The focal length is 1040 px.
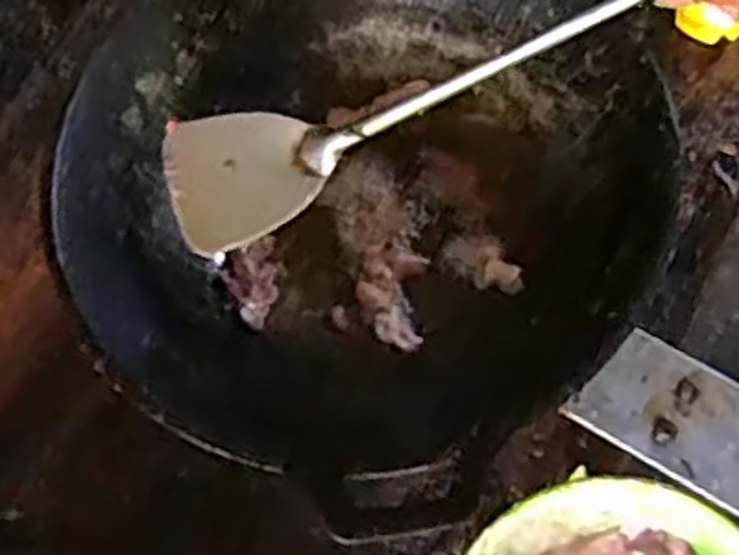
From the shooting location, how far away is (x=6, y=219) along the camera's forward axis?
82.6 cm

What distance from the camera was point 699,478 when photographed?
2.340 ft

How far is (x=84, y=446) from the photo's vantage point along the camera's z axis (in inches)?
33.40

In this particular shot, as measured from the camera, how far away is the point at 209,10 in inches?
29.41

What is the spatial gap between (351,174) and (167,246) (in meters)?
0.135

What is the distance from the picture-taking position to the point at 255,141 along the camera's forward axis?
650mm

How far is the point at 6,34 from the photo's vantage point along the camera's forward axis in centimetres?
73.4

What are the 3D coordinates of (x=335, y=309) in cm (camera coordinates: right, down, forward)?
(-2.1, 2.0, 71.7)

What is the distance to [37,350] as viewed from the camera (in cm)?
88.5

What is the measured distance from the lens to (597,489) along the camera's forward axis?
443 mm

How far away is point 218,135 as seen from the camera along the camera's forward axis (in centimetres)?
64.9

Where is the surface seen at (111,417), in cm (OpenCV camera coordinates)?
(-19.5, 10.5, 85.3)

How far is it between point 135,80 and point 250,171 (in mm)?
127

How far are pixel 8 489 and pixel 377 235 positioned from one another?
0.350 meters

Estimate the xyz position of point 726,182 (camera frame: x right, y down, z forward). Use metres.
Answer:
(0.308, -0.081, 0.866)
